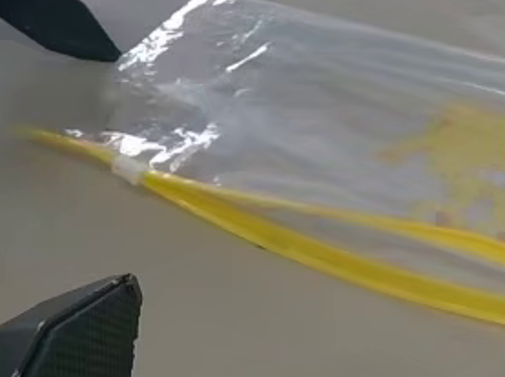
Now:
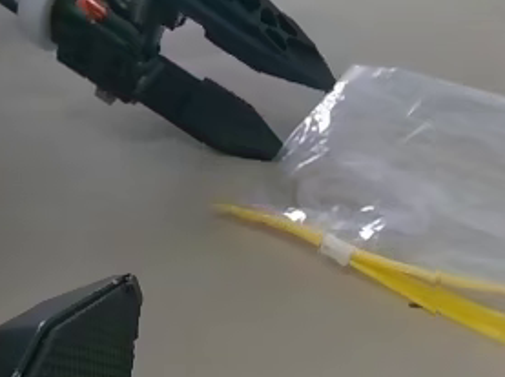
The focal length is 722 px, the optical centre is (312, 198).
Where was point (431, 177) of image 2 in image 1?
[258, 101]
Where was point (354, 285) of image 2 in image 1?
[143, 205]
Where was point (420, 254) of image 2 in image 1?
[225, 176]
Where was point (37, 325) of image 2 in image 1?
on the gripper
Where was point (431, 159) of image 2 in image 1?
[263, 83]
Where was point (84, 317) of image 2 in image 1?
on the gripper
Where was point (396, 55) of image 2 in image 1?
out of view
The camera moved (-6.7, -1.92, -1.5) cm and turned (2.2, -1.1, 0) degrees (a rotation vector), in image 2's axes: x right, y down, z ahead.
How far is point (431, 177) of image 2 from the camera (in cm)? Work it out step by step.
Match in image 1: (258, 101)
Lens distortion: small
With the camera's turn undone = (258, 101) rotated by (-2.2, 1.1, 0) degrees = (272, 129)
Shift in x = 272 - 431 = -159 px
Pixels from centre = 272 - 312 = -40 px
Depth = (focal length * move right - pixels from centre * move ahead) / shift = (722 * (-6.7) - (-40) * (-1.5)) / (-159) = (-4837.4 - 60) / (-159) = -4897.4 / (-159) = 30.8 cm
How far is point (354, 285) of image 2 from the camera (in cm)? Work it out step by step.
Match in image 1: (143, 205)
Lens distortion: small
With the camera's turn undone = (143, 205) rotated by (-2.2, 1.1, 0) degrees = (157, 233)
Shift in x = 157 - 354 = -197 px
Pixels from centre = 157 - 312 = -155 px
Depth = (focal length * move right - pixels from centre * move ahead) / shift = (722 * (-6.7) - (-155) * (-1.5)) / (-197) = (-4837.4 - 232.5) / (-197) = -5069.9 / (-197) = 25.7 cm
